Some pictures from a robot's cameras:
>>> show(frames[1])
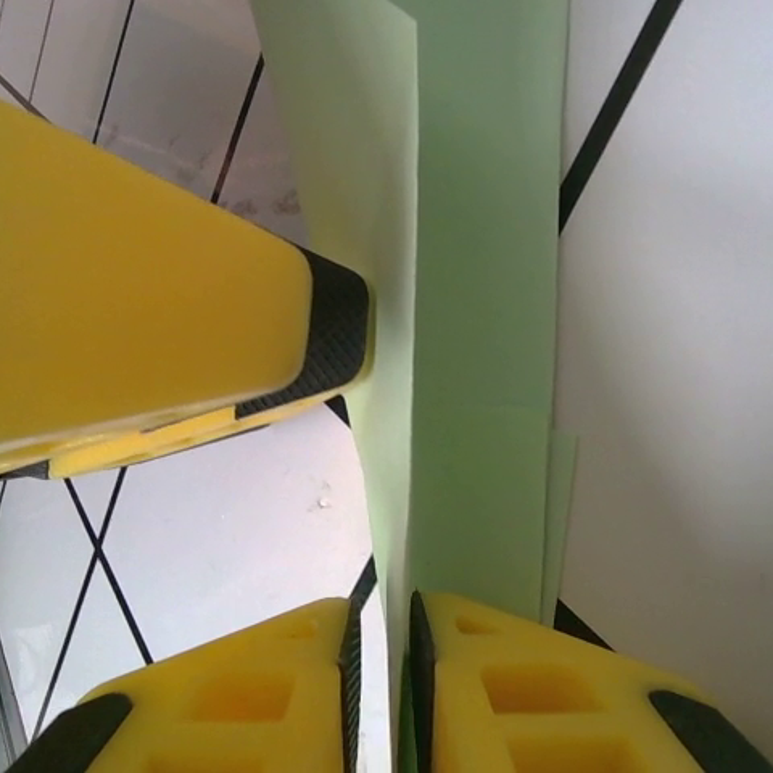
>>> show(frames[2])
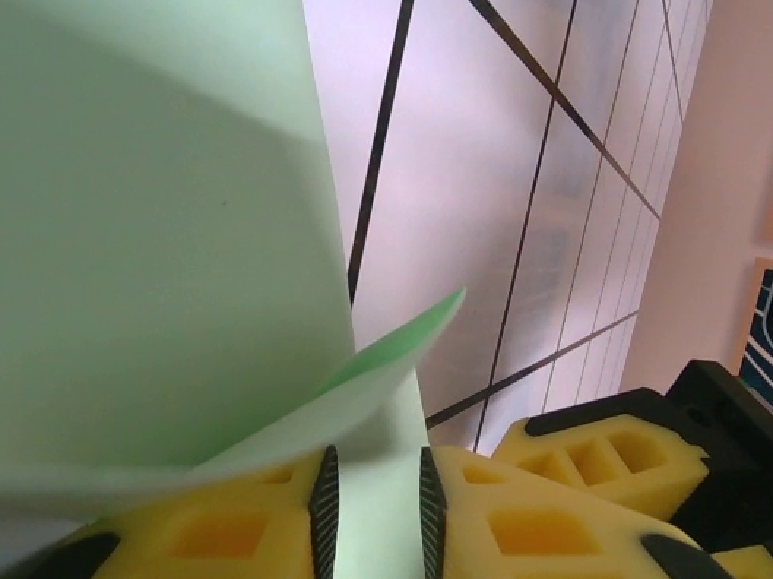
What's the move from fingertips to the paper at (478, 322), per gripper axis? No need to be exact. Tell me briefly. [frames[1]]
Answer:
14 mm right, 38 mm up and 27 mm forward.
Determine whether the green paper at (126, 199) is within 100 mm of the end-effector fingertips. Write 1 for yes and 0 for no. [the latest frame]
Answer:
1
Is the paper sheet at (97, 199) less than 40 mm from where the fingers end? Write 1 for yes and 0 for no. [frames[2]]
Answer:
0
